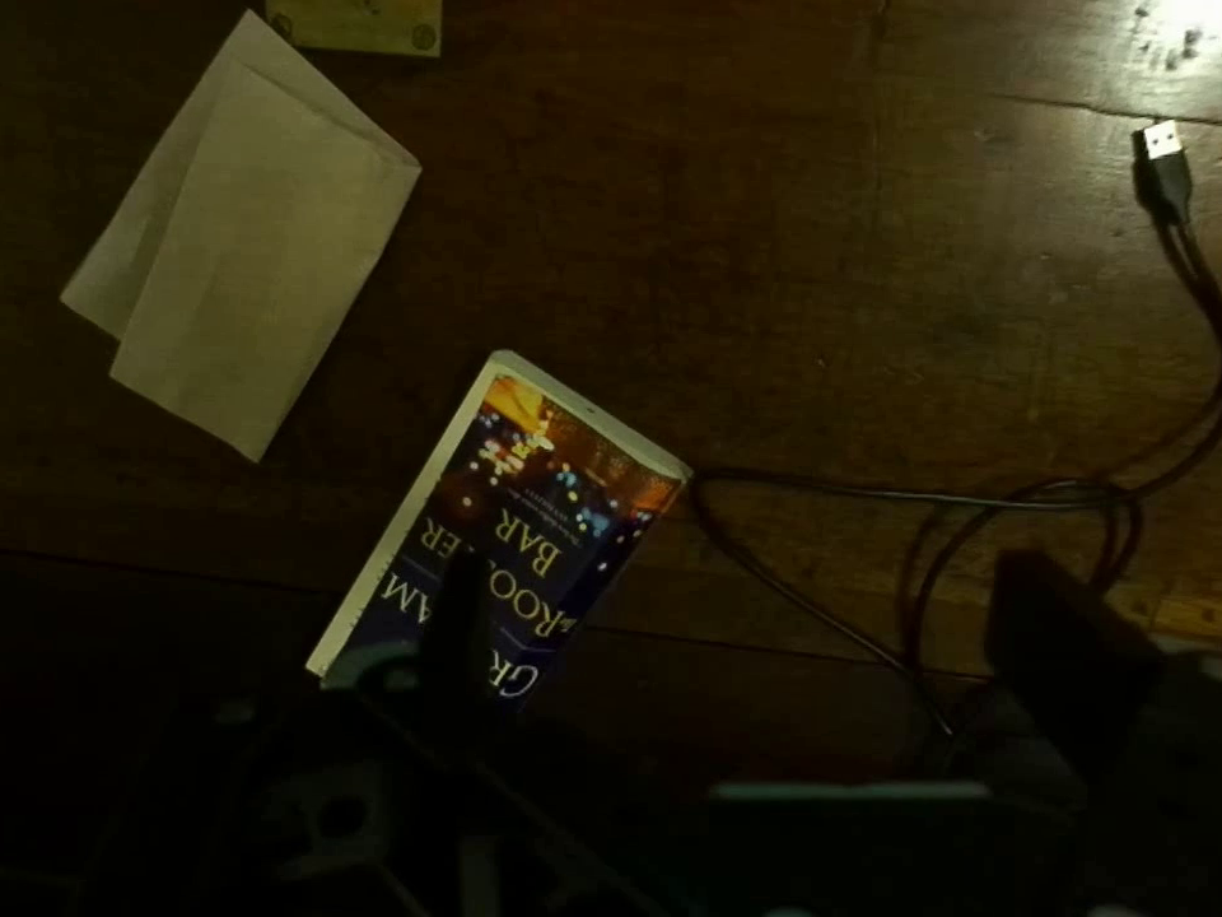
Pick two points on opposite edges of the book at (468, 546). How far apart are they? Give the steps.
Actual size ≈ 10.2 cm
Edge pixels: (400, 505), (584, 616)
Size in pixels = √((584 - 400)² + (616 - 505)²) = 215 px
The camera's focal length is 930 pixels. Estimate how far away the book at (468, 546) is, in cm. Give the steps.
Depth = focal length · actual size / size in pixels = 930 · 10.2 / 215 = 44.1 cm
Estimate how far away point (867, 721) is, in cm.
47.1
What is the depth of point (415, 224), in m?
0.427
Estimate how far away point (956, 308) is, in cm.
40.5
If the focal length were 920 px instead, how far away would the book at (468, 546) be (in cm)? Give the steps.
Depth = focal length · actual size / size in pixels = 920 · 10.2 / 215 = 43.6 cm
